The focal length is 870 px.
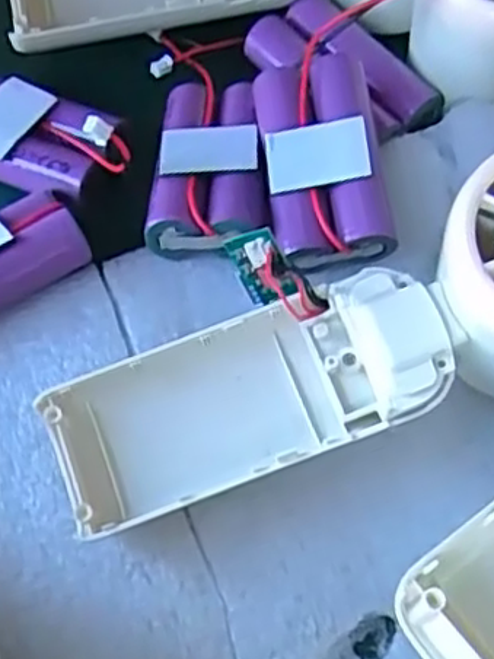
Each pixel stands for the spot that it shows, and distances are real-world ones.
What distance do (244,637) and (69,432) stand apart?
0.239 ft

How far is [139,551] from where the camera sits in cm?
22.9

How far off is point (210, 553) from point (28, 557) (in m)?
0.049

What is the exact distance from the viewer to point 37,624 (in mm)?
223

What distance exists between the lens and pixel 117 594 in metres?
0.226

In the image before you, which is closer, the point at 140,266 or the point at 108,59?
the point at 140,266

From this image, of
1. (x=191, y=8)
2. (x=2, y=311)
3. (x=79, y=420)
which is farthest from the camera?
(x=191, y=8)

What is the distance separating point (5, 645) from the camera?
22.1 cm

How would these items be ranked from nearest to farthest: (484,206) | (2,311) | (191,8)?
1. (484,206)
2. (2,311)
3. (191,8)

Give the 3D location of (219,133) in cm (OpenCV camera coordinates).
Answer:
(-0.9, -6.2, 28.1)

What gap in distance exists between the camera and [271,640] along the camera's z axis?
8.65 inches

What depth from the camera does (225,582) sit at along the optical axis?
0.227m

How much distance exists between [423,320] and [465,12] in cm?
10.8

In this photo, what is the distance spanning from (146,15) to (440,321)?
0.516 feet

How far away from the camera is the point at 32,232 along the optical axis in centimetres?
26.8

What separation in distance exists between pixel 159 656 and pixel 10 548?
2.00 inches

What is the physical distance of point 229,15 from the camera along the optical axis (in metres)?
0.313

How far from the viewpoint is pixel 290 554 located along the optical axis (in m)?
0.230

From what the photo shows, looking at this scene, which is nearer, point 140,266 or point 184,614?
point 184,614

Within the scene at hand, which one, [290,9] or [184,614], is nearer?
[184,614]

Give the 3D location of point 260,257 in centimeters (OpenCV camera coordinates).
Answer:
(0.4, -1.9, 23.5)

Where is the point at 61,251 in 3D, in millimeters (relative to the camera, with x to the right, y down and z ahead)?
(-57, -24, 269)
